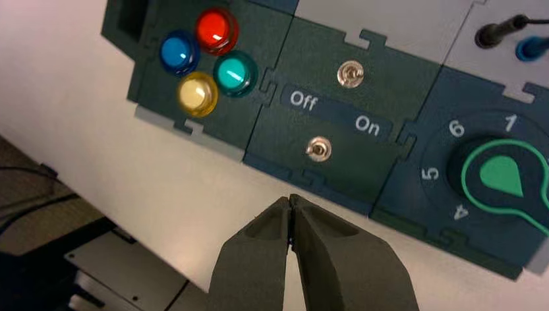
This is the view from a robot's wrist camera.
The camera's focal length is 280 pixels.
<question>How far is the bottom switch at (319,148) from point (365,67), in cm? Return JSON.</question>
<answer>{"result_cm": 6.1}</answer>
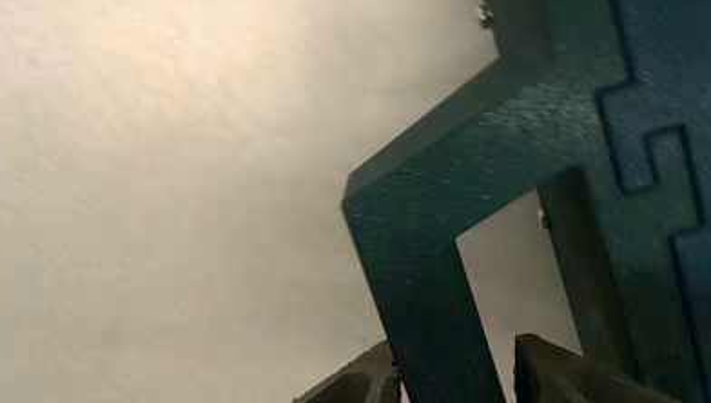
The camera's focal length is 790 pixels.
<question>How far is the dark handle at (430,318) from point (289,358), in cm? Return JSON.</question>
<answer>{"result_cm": 10.4}</answer>
